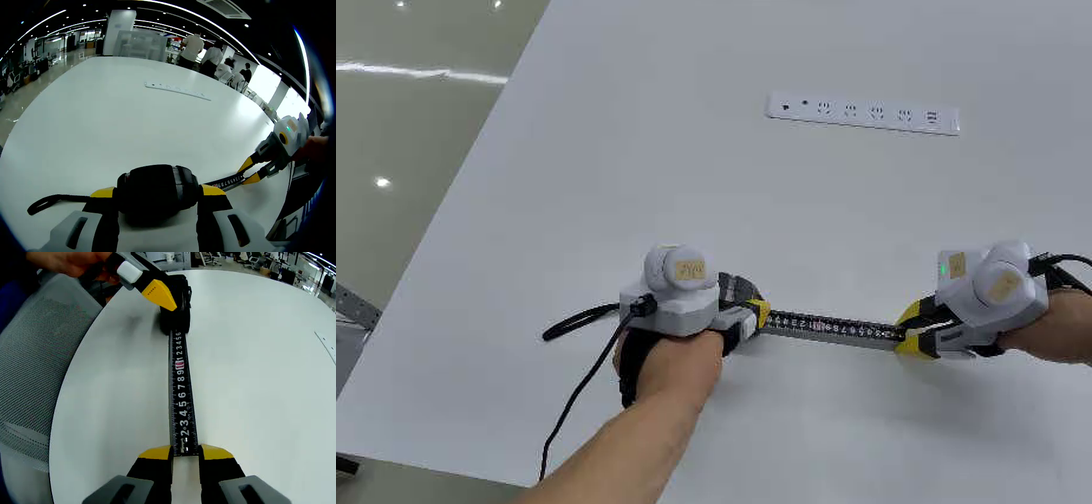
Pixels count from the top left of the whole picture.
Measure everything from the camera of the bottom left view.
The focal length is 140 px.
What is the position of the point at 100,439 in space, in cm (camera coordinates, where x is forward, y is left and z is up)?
(14.3, 8.6, -7.6)

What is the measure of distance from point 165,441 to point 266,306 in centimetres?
36.3

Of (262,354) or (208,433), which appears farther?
(262,354)

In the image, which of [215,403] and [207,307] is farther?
[207,307]

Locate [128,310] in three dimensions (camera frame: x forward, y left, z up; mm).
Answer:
(294, 98, 164)

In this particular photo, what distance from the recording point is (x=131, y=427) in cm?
14.6

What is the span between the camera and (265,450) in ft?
0.341

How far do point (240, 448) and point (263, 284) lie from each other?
22.33 inches

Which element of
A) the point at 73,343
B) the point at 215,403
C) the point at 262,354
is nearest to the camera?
the point at 215,403

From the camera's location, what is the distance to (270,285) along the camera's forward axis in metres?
0.337

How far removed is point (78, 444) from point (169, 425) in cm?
13.3

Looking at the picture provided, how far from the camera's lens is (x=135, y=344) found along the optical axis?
0.217m

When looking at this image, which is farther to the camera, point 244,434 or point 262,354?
point 262,354

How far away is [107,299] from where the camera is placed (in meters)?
0.940

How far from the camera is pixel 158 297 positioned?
151mm

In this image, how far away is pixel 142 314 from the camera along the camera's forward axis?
269mm

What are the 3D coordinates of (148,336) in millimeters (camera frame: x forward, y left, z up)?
(223, 34, 70)

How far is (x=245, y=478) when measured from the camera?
50 millimetres

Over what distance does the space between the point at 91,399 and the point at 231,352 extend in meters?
0.214

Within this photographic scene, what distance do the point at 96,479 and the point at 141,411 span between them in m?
0.109

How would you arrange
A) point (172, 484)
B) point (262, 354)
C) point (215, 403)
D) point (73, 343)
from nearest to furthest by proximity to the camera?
point (172, 484)
point (215, 403)
point (262, 354)
point (73, 343)

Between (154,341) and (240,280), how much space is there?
1.391 feet

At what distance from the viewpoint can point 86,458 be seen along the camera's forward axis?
131 mm
